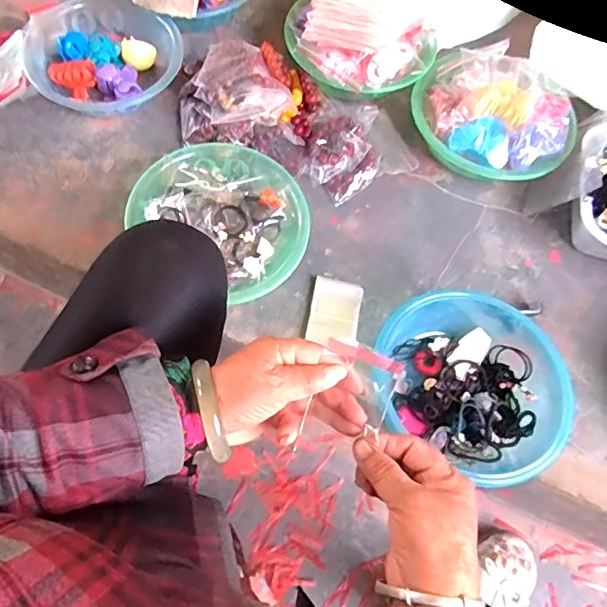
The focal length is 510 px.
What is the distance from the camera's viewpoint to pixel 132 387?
33.7 centimetres

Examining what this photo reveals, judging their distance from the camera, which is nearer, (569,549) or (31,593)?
(31,593)

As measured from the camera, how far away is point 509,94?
0.747 meters

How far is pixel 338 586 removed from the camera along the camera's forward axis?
754 mm

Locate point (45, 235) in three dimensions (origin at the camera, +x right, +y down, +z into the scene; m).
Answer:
(-0.381, -0.100, 0.697)

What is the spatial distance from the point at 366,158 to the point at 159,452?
57.7 cm

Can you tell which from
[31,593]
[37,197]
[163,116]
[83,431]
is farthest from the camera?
[163,116]

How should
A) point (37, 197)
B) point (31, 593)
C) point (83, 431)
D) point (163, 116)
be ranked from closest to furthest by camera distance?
point (31, 593) → point (83, 431) → point (37, 197) → point (163, 116)

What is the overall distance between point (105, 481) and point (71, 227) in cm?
49.4

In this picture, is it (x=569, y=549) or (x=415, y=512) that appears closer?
(x=415, y=512)

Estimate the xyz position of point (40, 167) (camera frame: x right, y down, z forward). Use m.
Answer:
(-0.402, -0.208, 0.719)

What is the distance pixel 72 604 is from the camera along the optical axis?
198 mm

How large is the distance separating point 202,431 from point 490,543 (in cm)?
59.7

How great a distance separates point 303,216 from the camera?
67.1 cm

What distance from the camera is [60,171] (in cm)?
71.8

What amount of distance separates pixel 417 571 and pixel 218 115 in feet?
2.073

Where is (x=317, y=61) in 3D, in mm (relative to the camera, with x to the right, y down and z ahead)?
(17, -369, 768)

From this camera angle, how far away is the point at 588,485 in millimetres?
679

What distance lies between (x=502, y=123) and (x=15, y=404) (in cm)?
71.1

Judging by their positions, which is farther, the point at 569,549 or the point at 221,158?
the point at 569,549

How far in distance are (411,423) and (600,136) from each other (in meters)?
0.494

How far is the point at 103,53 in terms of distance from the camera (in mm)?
753

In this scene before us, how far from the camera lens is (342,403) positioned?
1.287 ft
